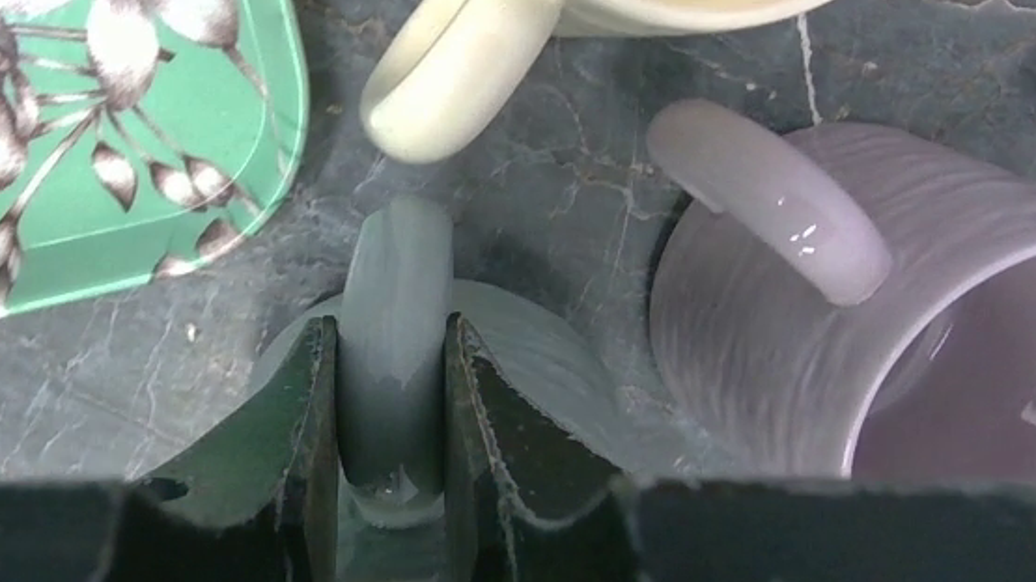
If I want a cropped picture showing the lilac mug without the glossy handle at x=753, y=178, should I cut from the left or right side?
left
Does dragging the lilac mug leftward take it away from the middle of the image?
no
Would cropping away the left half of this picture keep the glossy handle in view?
yes
